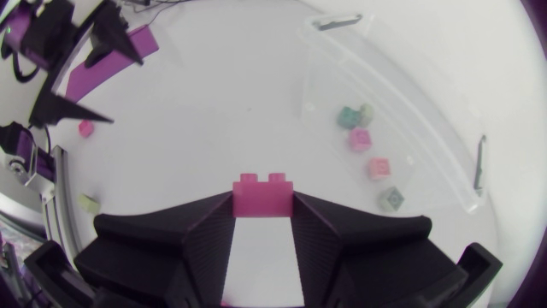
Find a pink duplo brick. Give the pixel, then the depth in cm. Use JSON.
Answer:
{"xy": [262, 197], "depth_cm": 9.8}

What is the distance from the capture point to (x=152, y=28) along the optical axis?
485 millimetres

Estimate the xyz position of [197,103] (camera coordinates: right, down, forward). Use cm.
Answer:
(-12.5, -7.3, 33.4)

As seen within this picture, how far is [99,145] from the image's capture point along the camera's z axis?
279mm

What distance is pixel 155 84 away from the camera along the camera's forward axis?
1.166 ft

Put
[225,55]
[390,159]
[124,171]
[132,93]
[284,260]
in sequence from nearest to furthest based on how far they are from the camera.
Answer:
1. [390,159]
2. [284,260]
3. [124,171]
4. [132,93]
5. [225,55]

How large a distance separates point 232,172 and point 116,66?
1.483 ft

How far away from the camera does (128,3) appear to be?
2.181 ft

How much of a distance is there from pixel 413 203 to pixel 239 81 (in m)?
0.359

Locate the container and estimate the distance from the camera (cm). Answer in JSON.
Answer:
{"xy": [410, 111], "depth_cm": 13.2}

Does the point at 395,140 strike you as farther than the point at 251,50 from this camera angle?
No

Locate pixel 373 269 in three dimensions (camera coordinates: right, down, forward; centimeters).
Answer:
(2.5, 2.9, 3.4)

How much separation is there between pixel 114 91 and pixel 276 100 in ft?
1.252

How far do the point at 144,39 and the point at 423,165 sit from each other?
69.2 centimetres

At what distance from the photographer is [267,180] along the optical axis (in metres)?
0.277

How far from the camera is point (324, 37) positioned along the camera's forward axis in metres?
0.165

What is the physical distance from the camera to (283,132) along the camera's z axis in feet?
1.040

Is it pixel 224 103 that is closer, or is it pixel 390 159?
pixel 390 159

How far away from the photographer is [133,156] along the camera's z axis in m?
0.276
